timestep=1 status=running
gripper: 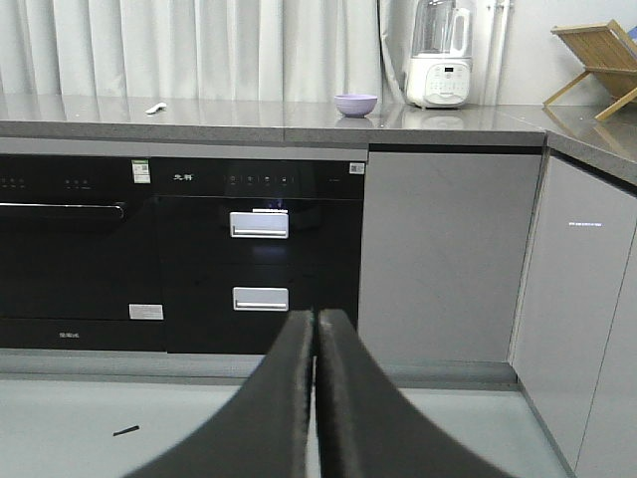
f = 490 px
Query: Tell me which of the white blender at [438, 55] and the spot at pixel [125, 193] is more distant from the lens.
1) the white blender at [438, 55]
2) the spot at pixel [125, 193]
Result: 1
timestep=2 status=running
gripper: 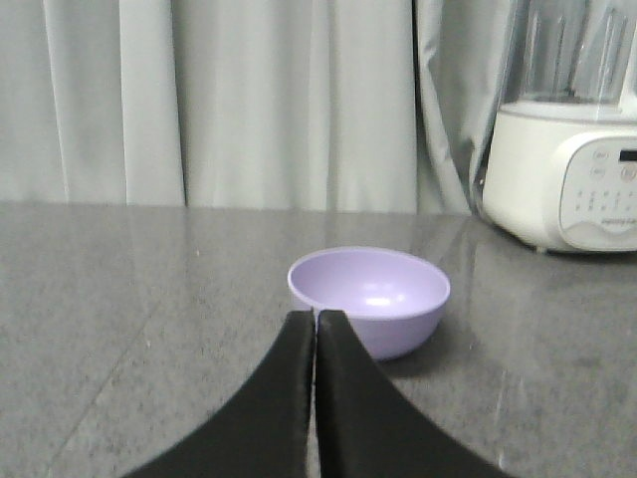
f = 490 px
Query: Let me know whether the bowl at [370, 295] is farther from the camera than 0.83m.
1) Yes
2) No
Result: 2
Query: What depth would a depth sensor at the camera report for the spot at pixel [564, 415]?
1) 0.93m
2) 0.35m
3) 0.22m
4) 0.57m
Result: 2
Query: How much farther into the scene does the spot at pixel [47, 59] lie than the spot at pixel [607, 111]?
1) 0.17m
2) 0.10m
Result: 1
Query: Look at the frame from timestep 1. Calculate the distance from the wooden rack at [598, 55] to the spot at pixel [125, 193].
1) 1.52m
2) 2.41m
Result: 1
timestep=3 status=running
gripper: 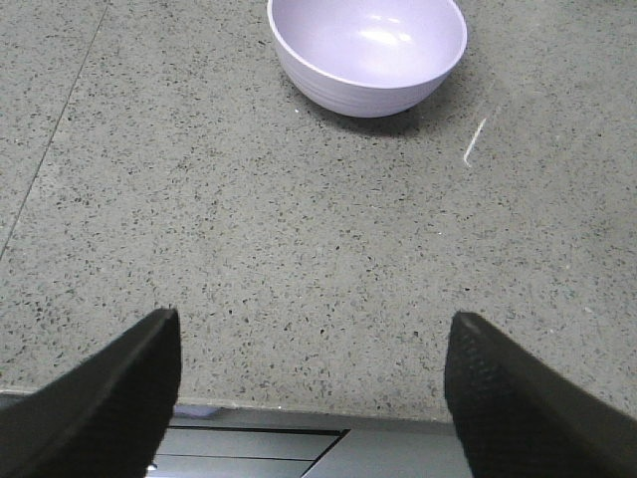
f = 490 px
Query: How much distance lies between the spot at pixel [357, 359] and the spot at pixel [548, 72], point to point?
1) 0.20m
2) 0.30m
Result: 2
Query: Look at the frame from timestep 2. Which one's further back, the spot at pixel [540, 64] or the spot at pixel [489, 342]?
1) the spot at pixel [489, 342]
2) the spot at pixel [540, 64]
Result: 2
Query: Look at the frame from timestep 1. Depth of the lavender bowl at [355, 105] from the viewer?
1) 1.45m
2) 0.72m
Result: 1
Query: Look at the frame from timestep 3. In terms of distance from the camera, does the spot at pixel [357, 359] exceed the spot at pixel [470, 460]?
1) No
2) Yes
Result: 2
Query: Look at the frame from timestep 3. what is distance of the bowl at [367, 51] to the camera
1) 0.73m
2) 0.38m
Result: 2
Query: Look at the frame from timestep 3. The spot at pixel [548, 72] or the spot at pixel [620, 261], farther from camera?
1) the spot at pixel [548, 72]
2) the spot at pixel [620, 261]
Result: 1
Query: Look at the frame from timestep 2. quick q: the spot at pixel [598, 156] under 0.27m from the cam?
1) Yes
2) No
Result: 2
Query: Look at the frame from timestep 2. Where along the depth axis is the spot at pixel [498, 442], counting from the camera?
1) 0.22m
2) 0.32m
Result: 2
